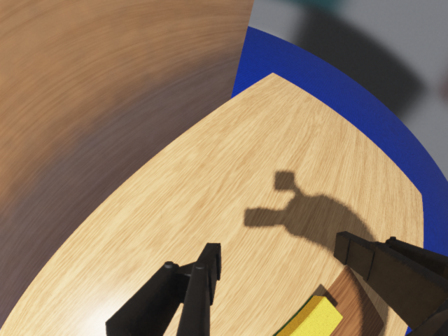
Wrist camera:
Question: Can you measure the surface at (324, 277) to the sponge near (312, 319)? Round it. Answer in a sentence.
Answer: The distance is about 8 centimeters.

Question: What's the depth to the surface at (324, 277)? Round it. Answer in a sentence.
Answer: It's roughly 23 centimeters from the lens.

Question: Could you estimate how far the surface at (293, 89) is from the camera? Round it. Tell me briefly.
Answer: 51 centimeters, roughly.

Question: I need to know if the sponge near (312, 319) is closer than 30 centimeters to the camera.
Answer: Yes

